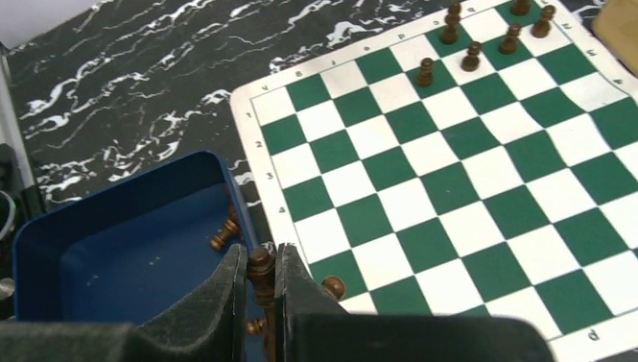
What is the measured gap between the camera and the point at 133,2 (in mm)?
526

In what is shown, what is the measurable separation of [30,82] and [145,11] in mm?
166

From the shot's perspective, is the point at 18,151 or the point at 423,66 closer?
the point at 423,66

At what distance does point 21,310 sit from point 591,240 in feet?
1.40

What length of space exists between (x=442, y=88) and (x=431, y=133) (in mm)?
51

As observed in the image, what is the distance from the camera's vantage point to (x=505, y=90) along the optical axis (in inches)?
15.32

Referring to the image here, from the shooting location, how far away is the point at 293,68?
17.07 inches

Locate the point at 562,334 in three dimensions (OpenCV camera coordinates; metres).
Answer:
(0.165, 0.105, 0.290)

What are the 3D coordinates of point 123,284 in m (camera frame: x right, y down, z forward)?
(-0.170, 0.090, 0.342)

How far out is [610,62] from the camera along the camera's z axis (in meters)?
0.39

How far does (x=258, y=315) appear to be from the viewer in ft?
1.03

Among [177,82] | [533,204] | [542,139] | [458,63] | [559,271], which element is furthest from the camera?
[177,82]

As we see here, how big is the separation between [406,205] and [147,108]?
288 mm

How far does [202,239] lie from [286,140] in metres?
0.12

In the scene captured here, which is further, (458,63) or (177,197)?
(458,63)

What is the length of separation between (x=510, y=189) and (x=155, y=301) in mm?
303

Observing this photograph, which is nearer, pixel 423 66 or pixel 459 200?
pixel 459 200

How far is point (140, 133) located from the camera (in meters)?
0.42

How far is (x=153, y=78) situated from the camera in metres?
0.46

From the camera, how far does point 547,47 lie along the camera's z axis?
1.334ft

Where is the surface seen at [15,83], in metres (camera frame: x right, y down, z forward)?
(-0.374, -0.121, 0.488)

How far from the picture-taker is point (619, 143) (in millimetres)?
351

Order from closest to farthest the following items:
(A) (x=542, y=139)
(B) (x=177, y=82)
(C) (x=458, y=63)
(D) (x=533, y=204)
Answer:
(D) (x=533, y=204)
(A) (x=542, y=139)
(C) (x=458, y=63)
(B) (x=177, y=82)
